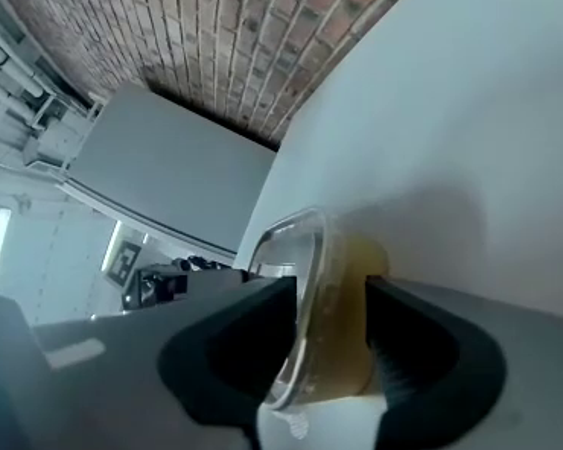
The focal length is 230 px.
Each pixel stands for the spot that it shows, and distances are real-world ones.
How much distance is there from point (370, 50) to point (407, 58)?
13.7cm

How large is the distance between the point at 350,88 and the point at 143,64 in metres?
0.958

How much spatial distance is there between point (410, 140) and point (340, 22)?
0.359 meters

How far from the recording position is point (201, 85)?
0.796 m

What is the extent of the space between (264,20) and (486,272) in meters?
0.575

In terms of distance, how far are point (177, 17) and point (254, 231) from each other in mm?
616

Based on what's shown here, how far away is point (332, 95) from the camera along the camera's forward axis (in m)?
0.386

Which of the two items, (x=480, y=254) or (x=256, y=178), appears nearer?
(x=480, y=254)

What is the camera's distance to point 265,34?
42.3 cm

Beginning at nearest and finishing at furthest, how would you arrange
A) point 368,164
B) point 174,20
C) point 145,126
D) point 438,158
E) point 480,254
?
point 480,254, point 438,158, point 368,164, point 174,20, point 145,126

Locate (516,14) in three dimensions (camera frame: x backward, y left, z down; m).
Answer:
(-0.057, -0.147, -0.126)

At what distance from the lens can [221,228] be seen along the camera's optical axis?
97.4cm

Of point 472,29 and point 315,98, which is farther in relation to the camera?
point 315,98

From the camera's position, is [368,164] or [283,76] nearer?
[368,164]

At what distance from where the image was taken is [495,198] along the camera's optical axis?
0.275 ft

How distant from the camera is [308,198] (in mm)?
333

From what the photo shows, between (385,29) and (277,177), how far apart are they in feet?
1.341

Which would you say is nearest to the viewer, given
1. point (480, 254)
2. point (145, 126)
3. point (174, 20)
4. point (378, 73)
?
point (480, 254)

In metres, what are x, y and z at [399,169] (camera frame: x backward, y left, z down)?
(-0.160, -0.092, -0.041)

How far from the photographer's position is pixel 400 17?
0.199m

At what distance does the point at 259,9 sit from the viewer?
356 mm

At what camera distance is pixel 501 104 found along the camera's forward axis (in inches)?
3.13

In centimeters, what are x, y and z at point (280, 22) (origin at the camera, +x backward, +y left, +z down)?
(-37.2, 2.0, -42.6)
